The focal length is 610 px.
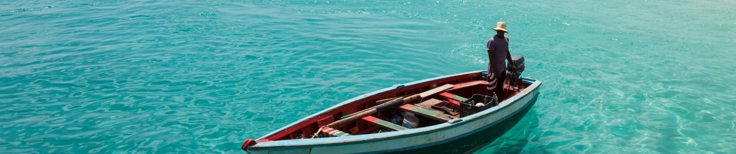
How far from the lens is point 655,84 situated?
16202 mm

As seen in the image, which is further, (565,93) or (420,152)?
(565,93)

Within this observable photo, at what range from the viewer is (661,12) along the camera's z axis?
2598 cm

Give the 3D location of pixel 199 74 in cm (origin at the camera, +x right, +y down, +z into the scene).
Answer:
(-456, -8, 1678)

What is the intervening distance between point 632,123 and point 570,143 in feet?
6.73

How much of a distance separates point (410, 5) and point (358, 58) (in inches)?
371

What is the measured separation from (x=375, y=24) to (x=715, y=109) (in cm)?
1245

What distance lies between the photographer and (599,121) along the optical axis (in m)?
13.6

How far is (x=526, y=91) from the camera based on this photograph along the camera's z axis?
38.8 ft

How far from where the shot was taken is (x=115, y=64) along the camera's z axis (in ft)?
58.1

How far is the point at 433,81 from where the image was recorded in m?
12.7

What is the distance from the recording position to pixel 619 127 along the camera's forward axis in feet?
43.4

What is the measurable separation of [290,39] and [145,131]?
8.71 meters

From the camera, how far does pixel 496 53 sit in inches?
460

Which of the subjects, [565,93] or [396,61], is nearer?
[565,93]

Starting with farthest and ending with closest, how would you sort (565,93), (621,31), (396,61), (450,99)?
1. (621,31)
2. (396,61)
3. (565,93)
4. (450,99)

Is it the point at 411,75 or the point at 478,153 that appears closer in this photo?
the point at 478,153

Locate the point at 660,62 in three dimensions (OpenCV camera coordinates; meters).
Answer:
(8.87, -0.43, 18.23)

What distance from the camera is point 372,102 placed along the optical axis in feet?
37.7

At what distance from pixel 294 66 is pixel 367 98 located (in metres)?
6.73

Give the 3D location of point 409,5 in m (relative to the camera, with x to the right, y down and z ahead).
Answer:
(1.85, -3.18, 27.28)

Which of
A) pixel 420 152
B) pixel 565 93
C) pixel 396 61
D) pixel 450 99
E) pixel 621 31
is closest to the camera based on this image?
pixel 420 152

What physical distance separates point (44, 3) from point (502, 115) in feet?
77.0
